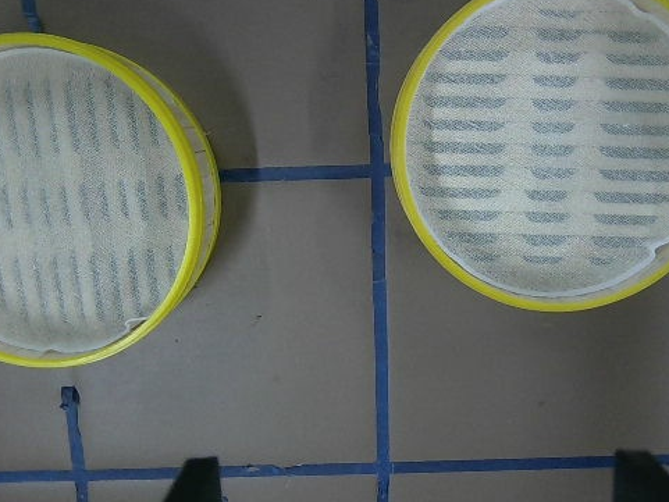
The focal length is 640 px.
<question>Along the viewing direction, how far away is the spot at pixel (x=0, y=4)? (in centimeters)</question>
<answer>I'd estimate 46.6 cm.</answer>
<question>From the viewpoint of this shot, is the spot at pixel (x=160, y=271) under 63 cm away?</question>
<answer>yes</answer>
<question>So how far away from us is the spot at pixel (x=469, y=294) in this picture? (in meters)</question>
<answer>The spot at pixel (x=469, y=294) sits about 0.495 m away.</answer>
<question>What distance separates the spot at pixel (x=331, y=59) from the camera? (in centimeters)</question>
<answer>The depth is 46.4 cm.</answer>
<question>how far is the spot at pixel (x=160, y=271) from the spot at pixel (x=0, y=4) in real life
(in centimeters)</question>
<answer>It's about 22.2 cm.</answer>
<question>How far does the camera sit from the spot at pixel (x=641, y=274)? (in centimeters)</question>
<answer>44.4 cm from the camera.</answer>
